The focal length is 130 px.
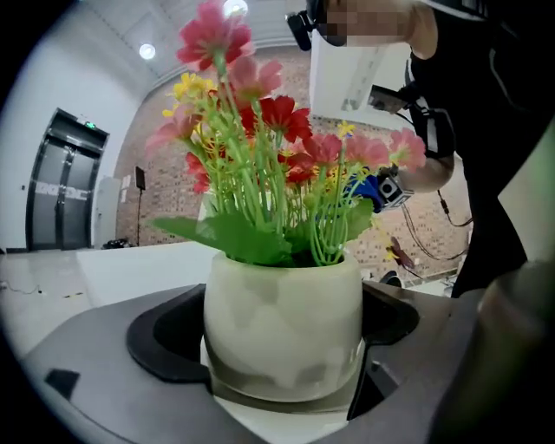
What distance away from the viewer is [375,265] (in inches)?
56.23

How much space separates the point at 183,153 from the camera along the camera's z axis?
1.784 meters

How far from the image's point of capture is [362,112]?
153.0cm

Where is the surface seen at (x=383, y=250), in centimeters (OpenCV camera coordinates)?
(133.3, 38.6, 144.0)

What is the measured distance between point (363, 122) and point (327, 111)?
23.92 inches

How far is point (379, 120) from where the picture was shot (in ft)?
4.953

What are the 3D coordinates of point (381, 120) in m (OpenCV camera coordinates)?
(1.619, -1.634, 1.507)

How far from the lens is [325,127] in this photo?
1.601 meters

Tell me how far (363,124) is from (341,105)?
1.644 ft

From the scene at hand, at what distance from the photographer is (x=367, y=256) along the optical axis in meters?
1.455

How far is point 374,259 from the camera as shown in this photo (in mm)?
1441

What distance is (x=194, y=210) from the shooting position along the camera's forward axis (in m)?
1.702
